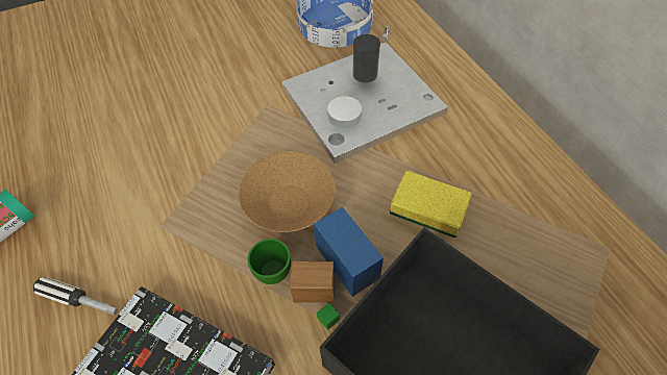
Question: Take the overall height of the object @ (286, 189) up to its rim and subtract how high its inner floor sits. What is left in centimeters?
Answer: 3.2

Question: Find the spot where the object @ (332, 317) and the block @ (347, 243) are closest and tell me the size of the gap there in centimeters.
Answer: 3.0

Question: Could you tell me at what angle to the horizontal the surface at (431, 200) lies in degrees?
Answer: 0

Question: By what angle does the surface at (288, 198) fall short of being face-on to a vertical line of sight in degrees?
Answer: 0

